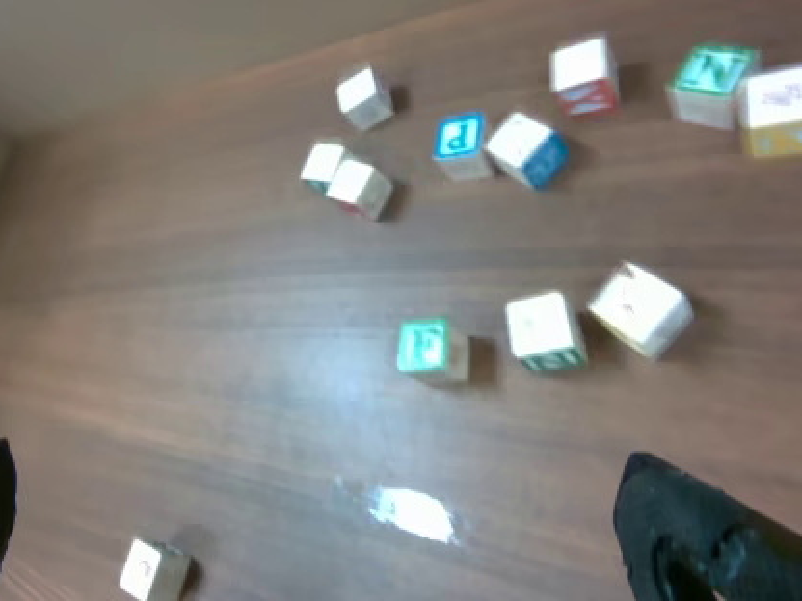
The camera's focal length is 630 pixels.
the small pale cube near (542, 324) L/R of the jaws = right
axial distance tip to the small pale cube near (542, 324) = 19.8 centimetres
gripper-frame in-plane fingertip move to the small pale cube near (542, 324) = right 11.2 centimetres; down 9.1 centimetres
